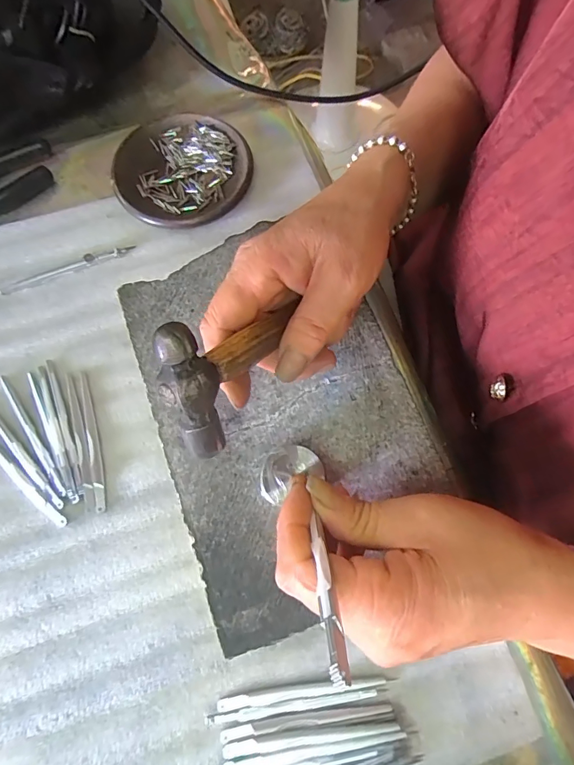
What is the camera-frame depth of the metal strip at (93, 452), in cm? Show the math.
Edges: (83, 372), (103, 512)
Physical size across the view ≈ 10.1 cm
Size in the image = √((103 − 83)² + (512 − 372)²) = 141 px
Focal length ≈ 420 px
Distance from the camera = focal length × physical size / size in the image = 420 × 10.1 / 141 = 30.1 cm
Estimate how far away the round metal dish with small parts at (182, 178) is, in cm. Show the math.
Edges: (111, 171), (253, 171)
Physical size across the view ≈ 12.0 cm
Size in the image = 253 − 111 = 142 px
Distance from the camera = focal length × physical size / size in the image = 420 × 12.0 / 142 = 35.5 cm
